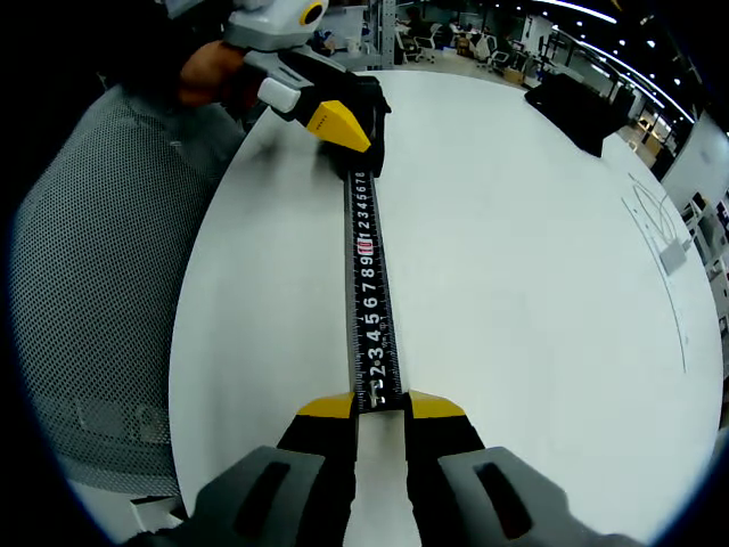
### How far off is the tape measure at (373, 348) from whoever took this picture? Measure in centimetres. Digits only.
12.7

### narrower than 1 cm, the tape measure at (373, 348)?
No.

